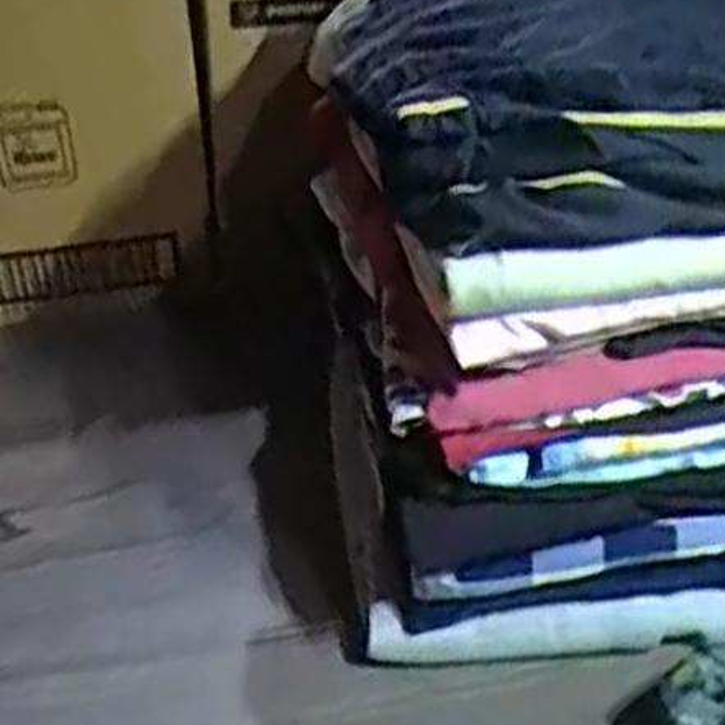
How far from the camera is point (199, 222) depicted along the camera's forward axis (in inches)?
35.23

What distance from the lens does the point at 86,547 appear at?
0.730m

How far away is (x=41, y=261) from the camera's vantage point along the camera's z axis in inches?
34.76

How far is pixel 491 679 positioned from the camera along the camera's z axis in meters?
0.663

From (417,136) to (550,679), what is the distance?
1.008 feet

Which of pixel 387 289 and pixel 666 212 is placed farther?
pixel 387 289

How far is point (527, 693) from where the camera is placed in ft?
2.160

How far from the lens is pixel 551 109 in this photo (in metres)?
0.540

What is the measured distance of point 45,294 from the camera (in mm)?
902

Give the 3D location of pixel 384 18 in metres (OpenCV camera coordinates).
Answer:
(0.011, -0.174, 0.636)

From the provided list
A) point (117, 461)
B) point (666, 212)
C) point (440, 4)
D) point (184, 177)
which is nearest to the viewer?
point (666, 212)

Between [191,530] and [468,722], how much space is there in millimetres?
202

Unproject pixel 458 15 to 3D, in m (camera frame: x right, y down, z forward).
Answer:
(0.046, -0.167, 0.602)

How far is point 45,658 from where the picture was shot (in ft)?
2.190

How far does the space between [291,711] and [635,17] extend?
15.26 inches

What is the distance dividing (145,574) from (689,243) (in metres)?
0.362

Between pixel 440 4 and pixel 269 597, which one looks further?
pixel 269 597

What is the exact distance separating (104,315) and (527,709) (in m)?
0.442

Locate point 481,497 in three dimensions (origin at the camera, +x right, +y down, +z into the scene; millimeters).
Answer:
(58, 65, 601)

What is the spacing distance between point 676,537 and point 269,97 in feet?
1.323

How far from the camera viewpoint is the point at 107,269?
2.959 ft

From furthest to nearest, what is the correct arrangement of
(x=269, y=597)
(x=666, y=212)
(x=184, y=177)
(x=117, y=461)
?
(x=184, y=177) → (x=117, y=461) → (x=269, y=597) → (x=666, y=212)

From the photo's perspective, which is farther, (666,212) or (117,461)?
(117,461)
